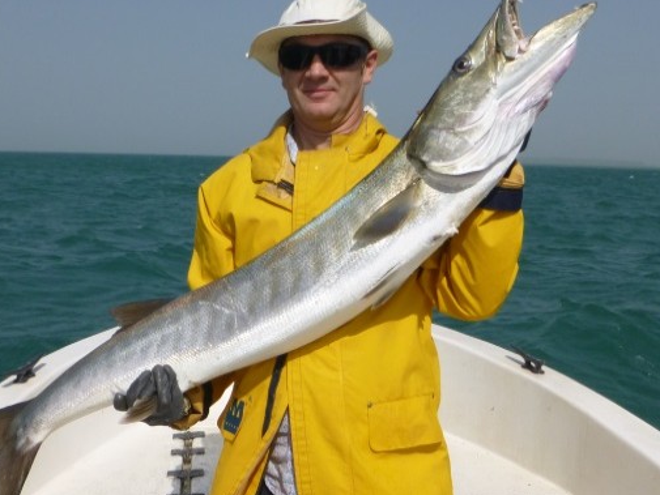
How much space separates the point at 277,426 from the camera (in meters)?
2.45

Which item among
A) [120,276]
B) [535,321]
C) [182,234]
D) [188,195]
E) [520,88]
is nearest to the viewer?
[520,88]

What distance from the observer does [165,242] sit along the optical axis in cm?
2069

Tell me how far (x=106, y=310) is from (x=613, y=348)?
28.2 feet

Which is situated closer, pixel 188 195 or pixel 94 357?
pixel 94 357

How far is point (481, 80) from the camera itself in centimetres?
244

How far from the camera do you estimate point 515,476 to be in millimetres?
4174

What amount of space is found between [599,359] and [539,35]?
351 inches

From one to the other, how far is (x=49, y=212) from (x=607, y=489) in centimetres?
2843

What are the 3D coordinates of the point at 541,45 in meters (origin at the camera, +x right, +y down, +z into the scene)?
(0.68, -0.65, 2.30)

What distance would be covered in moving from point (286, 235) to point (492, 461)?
2491 mm

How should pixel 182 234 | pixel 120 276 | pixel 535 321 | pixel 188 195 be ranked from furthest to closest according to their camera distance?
pixel 188 195, pixel 182 234, pixel 120 276, pixel 535 321

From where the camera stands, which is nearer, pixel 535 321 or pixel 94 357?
pixel 94 357

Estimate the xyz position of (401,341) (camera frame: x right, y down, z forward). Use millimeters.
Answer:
(257, 338, 2501)

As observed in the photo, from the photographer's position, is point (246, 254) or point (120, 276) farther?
point (120, 276)

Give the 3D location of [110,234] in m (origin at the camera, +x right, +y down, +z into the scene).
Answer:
(-7.06, -0.42, 22.15)

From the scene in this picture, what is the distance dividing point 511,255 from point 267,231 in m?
0.95

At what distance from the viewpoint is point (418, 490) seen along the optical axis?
2393mm

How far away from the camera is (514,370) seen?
447cm

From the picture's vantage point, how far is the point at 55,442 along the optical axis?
160 inches

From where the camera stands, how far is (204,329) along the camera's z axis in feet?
9.18

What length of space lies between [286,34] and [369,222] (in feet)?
2.67

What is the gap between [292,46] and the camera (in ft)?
8.84
